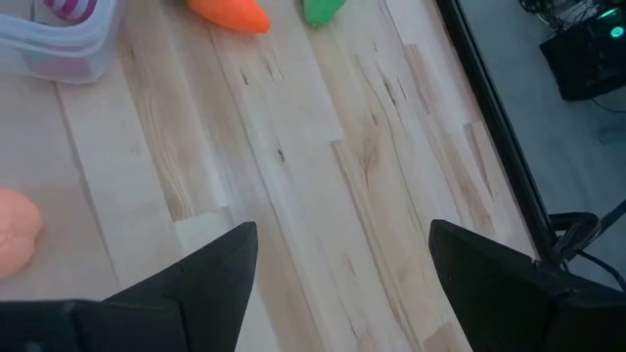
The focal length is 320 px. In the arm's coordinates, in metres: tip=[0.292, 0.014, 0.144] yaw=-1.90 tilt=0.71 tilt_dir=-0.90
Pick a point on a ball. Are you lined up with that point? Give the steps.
Ball: pixel (15, 230)
Going straight down, the gripper lands at: (240, 240)
Gap right in the image ≈ -0.130 m
Gap up in the image ≈ 0.003 m
Image right, in the arm's axes = (cos(yaw), sin(yaw)) = (cos(-1.90), sin(-1.90)) = (-0.323, -0.946)
Image up, in the arm's axes = (-sin(yaw), cos(yaw)) = (0.946, -0.323)
Move = gap right · image right + gap up · image up = -0.130 · (-0.323, -0.946) + 0.003 · (0.946, -0.323) = (0.045, 0.122) m
Target = tip + move = (0.292, 0.014) + (0.045, 0.122) = (0.337, 0.136) m
Length of the move = √(0.045² + 0.122²) = 0.130 m
Lined up (within 0.02 m)? 0.130 ≥ 0.02, so no
